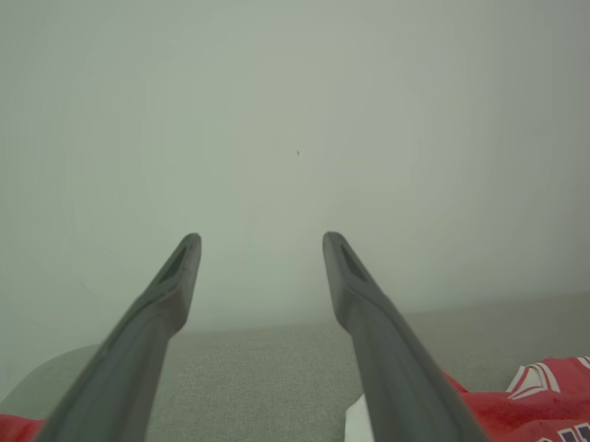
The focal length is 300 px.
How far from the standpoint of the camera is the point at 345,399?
0.300m

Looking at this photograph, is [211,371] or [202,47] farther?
[202,47]

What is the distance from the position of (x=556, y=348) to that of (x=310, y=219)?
1.245 feet

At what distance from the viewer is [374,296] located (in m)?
0.083

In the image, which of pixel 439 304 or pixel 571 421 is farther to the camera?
pixel 439 304

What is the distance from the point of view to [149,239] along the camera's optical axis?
19.95 inches

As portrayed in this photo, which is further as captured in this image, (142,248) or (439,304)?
(439,304)

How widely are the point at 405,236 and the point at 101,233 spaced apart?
0.564 m

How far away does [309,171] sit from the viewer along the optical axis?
1.767 ft

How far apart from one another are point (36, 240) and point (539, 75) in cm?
95.5

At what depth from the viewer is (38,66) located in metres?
0.416

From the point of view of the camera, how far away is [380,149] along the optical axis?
55.5 centimetres

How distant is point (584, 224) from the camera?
675 mm

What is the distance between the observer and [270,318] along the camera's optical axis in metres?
0.585

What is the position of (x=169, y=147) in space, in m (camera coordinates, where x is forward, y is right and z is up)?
(0.483, -0.210, 0.125)

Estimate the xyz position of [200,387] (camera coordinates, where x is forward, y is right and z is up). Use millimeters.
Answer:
(309, -104, -184)

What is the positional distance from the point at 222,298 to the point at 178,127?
1.046ft

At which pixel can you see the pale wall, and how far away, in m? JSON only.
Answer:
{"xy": [257, 123], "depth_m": 0.504}
